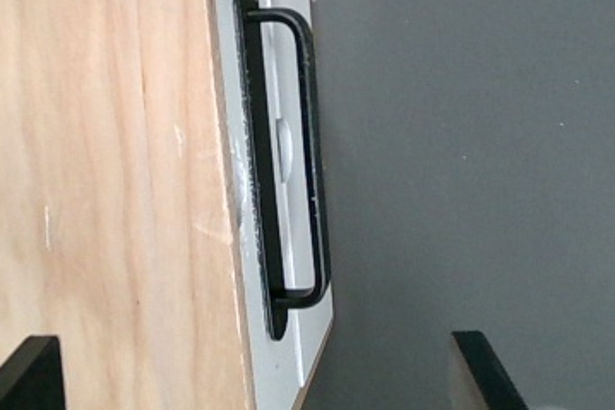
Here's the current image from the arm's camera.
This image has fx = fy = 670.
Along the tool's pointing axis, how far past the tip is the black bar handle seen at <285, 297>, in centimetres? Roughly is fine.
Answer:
Still 20 centimetres.
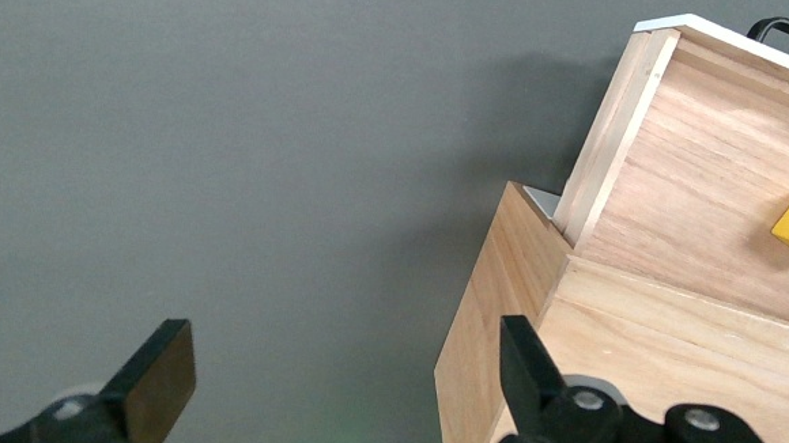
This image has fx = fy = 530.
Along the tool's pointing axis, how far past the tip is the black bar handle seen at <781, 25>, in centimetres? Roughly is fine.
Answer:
Still 27 centimetres.
